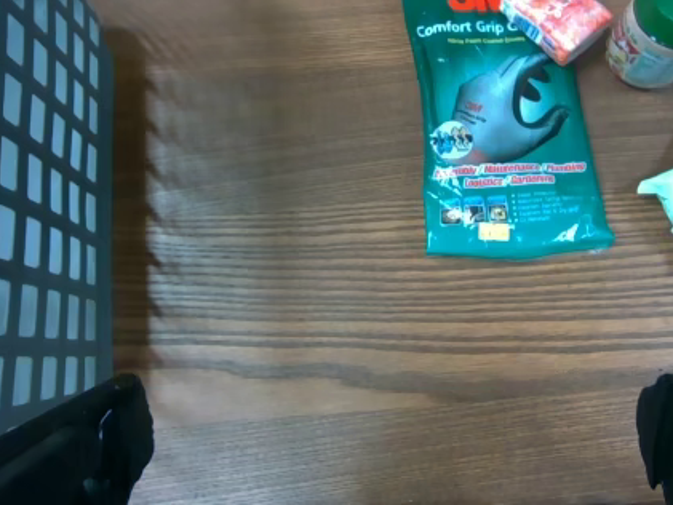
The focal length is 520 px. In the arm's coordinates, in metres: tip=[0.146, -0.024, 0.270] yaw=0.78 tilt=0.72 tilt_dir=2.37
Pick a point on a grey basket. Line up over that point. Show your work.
Grey basket: at (2, 71)
Where the gripper would land: (406, 370)
Offset right in the image ≈ -0.208 m
Offset up in the image ≈ 0.148 m
Image right, in the arm's axes = (cos(yaw), sin(yaw)) = (cos(0.78), sin(0.78)) = (0.711, 0.703)
Image up, in the arm's axes = (-sin(yaw), cos(yaw)) = (-0.703, 0.711)
Move = offset right × image right + offset up × image up = -0.208 × (0.711, 0.703) + 0.148 × (-0.703, 0.711) = (-0.252, -0.041) m
New position = tip + move = (0.146, -0.024) + (-0.252, -0.041) = (-0.106, -0.065) m
Length of the move = √((-0.252)² + (-0.041)²) = 0.255 m
Already lined up (within 0.02 m)? 0.255 ≥ 0.02, so no
